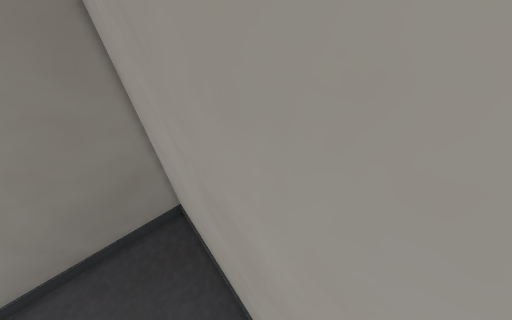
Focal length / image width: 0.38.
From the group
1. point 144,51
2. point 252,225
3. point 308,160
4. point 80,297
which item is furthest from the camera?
point 80,297

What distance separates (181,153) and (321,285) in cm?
35.2

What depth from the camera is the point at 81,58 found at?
2.090ft

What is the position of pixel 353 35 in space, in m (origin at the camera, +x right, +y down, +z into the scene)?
(0.031, -0.039, 0.065)

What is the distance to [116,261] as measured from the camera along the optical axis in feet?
4.105

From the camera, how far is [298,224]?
155 mm

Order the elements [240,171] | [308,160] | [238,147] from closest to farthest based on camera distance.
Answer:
[308,160]
[238,147]
[240,171]

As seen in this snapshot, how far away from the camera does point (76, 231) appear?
1015mm

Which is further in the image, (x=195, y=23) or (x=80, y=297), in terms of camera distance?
(x=80, y=297)

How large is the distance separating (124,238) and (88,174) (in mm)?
564

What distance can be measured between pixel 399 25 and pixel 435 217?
0.063m

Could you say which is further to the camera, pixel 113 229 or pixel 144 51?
pixel 113 229

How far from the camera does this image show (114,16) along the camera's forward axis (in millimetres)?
334

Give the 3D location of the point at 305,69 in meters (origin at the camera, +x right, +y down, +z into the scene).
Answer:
(0.021, -0.038, 0.086)

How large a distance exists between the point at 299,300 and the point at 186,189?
0.524 m

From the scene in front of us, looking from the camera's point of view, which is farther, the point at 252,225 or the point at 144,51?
the point at 144,51

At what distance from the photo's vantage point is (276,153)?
134 mm

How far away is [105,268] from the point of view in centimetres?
122.4

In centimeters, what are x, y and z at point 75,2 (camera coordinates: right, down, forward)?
(-49.0, -42.8, 56.0)

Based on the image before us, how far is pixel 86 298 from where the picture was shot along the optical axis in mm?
1126

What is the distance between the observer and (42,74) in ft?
1.983

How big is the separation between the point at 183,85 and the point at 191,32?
0.076m

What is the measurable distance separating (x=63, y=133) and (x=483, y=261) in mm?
1010
